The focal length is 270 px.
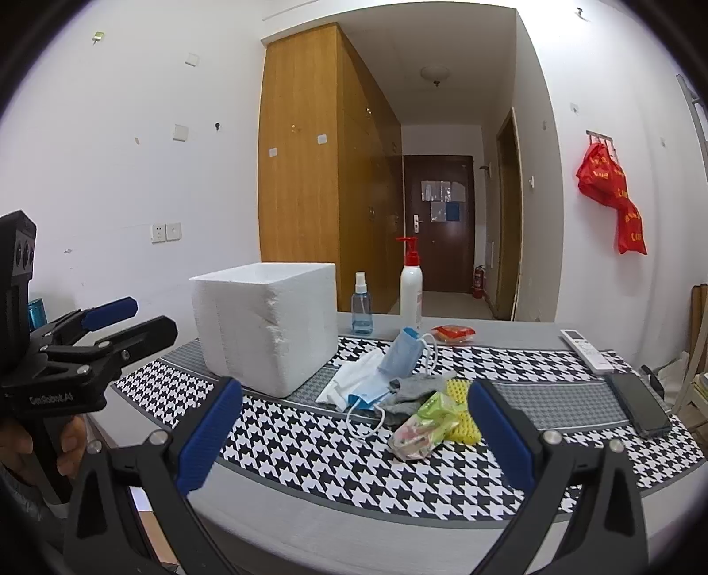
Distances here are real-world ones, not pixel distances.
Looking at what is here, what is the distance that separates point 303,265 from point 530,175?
185.7 centimetres

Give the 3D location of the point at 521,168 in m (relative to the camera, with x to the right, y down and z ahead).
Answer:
(1.312, -1.039, 1.644)

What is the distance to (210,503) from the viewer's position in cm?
16.9

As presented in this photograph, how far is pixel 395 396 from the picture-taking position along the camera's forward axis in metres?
0.316

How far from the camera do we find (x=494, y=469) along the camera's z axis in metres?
0.203

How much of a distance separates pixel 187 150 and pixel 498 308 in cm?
305.3

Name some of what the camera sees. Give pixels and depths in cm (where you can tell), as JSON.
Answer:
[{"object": "red snack packet", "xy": [453, 332], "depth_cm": 49.4}, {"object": "green wipes pack", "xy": [424, 424], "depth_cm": 24.4}, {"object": "grey sock", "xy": [416, 389], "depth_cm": 30.3}, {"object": "yellow sponge", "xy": [463, 408]}, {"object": "phone", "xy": [639, 405]}, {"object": "pump bottle", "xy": [410, 288], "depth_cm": 47.8}]

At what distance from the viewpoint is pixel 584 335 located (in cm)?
43.1

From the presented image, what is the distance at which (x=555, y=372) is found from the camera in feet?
1.141

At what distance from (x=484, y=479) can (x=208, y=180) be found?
162.2cm

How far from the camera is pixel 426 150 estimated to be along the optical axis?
3.435m

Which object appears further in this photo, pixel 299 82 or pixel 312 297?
pixel 299 82

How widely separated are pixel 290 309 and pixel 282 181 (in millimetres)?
1518

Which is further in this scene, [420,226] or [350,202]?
[420,226]

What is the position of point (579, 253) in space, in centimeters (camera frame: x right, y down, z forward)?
(117.6, -25.0, 103.3)

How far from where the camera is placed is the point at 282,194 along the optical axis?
1.608 m

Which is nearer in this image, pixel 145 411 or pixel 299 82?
pixel 145 411

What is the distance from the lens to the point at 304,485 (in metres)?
0.205
